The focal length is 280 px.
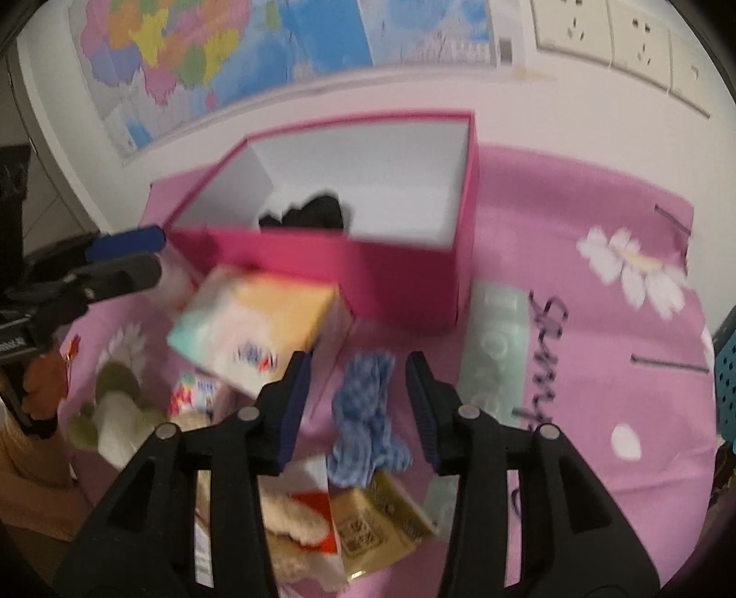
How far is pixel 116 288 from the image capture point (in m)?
0.097

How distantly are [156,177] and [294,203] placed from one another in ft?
1.713

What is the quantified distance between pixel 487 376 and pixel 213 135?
1.724 feet

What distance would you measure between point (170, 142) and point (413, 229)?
0.541 meters

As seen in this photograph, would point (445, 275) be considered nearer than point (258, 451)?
No

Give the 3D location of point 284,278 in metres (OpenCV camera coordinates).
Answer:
(-0.053, -0.007, 0.203)

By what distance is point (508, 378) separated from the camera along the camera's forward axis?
0.167 metres

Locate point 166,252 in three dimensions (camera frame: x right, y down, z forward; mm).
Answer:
(-163, -31, 203)

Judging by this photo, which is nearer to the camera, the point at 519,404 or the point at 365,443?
the point at 365,443

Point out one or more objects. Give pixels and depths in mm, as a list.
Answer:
- mint pack (497,350): 181 mm
- pastel tissue pack (253,322): 179 mm
- gold packet (377,520): 113 mm
- open pink box (405,276): 156 mm

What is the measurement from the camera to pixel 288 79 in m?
0.284

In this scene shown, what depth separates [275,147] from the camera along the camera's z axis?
1.053 feet

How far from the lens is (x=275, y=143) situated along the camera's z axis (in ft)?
1.031

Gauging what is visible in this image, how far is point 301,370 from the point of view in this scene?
0.105m

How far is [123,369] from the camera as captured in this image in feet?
0.662

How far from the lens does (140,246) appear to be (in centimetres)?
13.9

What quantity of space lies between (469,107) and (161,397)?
44.1 centimetres

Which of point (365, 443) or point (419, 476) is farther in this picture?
point (419, 476)
